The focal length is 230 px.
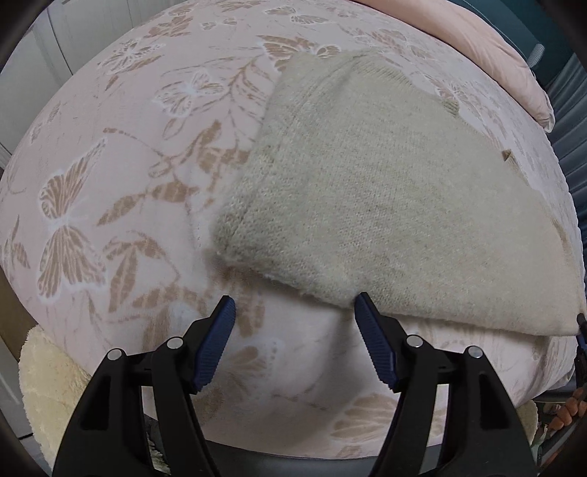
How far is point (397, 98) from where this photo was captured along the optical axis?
0.542ft

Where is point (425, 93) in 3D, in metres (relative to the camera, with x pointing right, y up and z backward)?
(0.157, 0.172, -0.193)

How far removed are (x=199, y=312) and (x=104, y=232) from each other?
8.9 centimetres

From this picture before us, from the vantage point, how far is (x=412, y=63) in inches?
10.73

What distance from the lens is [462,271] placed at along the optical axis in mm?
124

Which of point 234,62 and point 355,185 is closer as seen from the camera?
point 355,185

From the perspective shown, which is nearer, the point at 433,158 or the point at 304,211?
the point at 304,211

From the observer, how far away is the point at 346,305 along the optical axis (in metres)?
0.119

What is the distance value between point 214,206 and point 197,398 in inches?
4.75

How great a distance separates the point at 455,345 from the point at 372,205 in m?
0.137

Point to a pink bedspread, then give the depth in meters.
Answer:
(121, 176), 0.127 meters

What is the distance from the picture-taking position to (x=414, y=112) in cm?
16.5

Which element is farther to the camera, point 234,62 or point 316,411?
point 234,62

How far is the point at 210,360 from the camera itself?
77 mm

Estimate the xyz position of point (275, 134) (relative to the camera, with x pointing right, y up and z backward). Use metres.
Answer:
(-0.009, 0.055, -0.110)

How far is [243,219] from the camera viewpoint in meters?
0.093

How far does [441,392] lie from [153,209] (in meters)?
0.257

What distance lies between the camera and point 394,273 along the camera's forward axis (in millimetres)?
117
